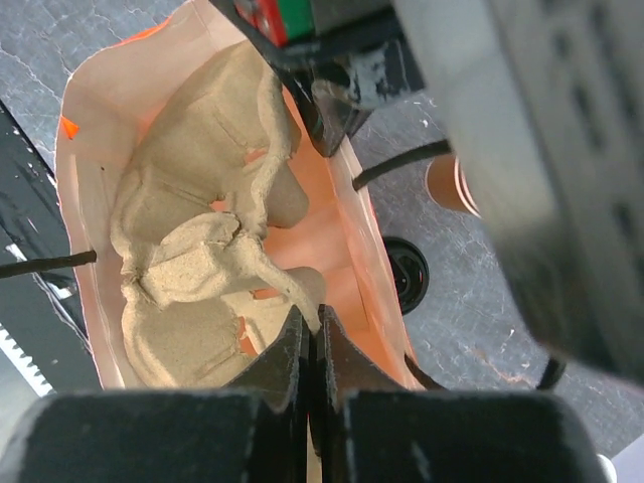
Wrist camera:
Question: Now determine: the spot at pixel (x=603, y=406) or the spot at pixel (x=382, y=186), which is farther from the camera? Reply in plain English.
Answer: I'd go with the spot at pixel (x=603, y=406).

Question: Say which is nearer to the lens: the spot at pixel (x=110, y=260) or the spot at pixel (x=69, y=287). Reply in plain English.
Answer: Closer: the spot at pixel (x=110, y=260)

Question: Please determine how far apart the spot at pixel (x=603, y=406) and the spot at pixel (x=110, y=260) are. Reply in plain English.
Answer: They're about 611 millimetres apart.

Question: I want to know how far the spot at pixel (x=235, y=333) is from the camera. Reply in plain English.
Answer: It's about 184 millimetres away.

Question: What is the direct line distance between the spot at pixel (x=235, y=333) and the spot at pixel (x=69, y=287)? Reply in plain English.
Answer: Estimated: 279 millimetres.

